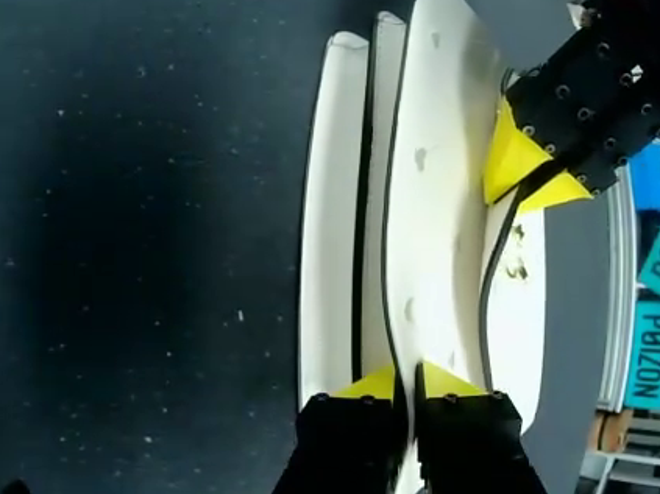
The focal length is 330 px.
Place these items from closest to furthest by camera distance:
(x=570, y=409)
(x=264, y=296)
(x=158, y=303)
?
(x=158, y=303), (x=264, y=296), (x=570, y=409)

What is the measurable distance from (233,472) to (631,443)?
2888 millimetres

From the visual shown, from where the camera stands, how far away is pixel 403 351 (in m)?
0.098

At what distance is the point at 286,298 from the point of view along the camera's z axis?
0.124 m

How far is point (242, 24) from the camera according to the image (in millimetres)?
112

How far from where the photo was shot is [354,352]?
12.6cm

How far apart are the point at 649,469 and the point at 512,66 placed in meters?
2.947

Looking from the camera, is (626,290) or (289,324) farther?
(626,290)

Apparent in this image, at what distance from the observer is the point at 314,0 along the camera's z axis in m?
0.129

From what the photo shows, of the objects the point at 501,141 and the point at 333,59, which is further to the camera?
the point at 333,59

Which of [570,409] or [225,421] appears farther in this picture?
[570,409]

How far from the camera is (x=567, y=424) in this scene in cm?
29.3

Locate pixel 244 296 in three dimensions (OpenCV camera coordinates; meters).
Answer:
(-0.031, 0.018, 0.116)

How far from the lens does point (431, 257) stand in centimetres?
11.0

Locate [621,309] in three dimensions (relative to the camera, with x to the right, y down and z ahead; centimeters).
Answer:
(79.1, 18.7, 64.1)

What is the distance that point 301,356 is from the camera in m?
0.124

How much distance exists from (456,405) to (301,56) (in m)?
0.142

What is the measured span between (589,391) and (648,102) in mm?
462

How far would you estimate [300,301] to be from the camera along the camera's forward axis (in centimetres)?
12.6

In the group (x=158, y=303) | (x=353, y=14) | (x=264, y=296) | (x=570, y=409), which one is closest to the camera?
(x=158, y=303)

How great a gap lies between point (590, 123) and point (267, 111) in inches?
4.75

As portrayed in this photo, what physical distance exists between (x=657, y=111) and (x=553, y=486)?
0.483 metres

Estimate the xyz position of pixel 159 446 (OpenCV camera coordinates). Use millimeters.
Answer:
(-67, 70, 93)
